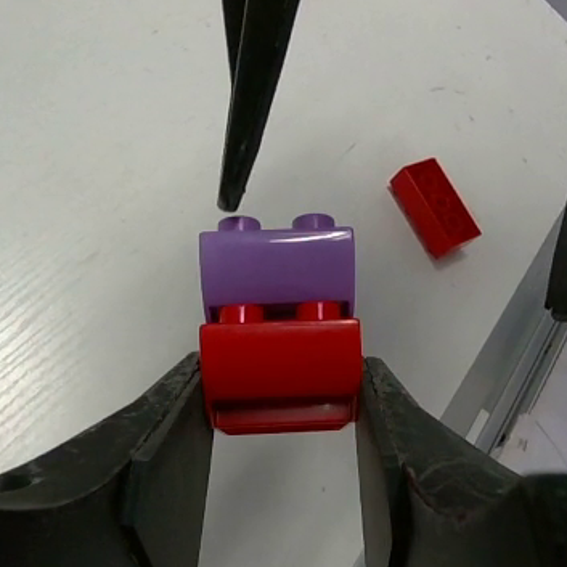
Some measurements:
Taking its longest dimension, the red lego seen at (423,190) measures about 6.6 cm.
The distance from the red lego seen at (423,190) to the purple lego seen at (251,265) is 32.1 cm.
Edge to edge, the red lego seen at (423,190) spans 3.7 cm.
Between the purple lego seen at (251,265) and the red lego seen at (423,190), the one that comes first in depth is the purple lego.
